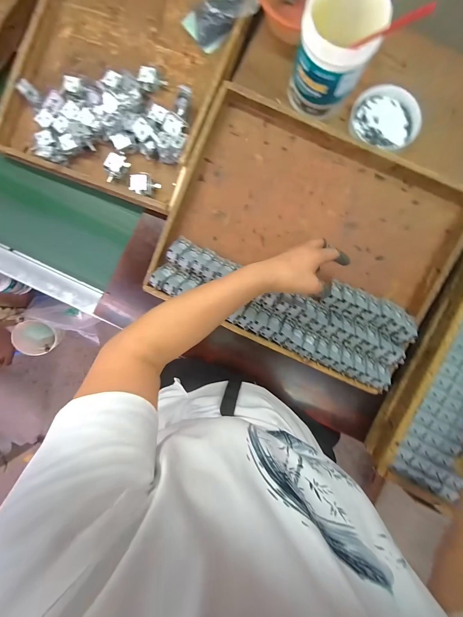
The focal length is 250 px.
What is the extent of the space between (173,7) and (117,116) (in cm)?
26.8

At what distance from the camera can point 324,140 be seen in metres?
0.44

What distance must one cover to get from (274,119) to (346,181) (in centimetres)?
17.1

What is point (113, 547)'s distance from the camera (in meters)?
0.13

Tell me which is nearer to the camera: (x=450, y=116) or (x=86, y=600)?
(x=86, y=600)

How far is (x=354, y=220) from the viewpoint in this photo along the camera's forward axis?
0.47 metres

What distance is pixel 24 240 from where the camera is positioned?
59.1cm

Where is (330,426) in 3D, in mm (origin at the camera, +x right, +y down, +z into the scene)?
(200, 237, 506)

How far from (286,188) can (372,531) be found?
0.50m

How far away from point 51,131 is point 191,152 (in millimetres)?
291

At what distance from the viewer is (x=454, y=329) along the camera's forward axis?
17.21 inches

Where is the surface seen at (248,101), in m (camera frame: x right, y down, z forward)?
(0.031, -0.363, 0.440)

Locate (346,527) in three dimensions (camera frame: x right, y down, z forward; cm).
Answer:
(10.1, 19.2, 22.0)

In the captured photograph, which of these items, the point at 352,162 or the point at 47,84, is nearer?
the point at 352,162

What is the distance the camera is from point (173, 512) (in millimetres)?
156

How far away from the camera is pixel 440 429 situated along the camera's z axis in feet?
1.42

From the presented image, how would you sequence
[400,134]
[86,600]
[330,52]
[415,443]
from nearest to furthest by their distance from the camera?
1. [86,600]
2. [330,52]
3. [415,443]
4. [400,134]

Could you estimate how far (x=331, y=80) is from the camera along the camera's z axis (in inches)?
15.75

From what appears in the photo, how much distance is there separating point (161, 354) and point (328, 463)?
235 millimetres

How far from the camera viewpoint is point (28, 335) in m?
0.84

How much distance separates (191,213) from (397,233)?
1.279ft

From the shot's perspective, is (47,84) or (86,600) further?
(47,84)

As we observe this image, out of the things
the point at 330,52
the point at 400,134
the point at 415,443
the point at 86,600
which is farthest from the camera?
the point at 400,134
